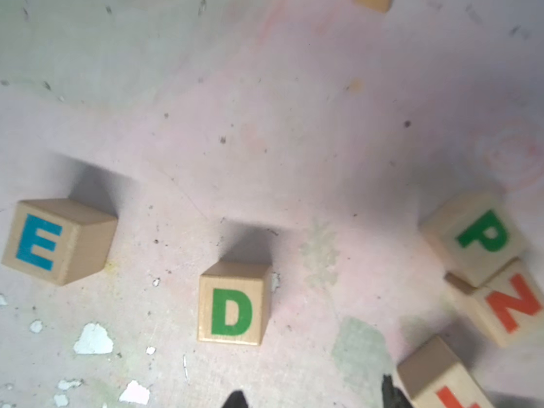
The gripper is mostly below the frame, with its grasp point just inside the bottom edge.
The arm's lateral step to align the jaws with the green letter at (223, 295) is 4 centimetres left.
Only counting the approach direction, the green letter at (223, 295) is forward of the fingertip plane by 5 centimetres.
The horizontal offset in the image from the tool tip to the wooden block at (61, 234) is 11 centimetres left.
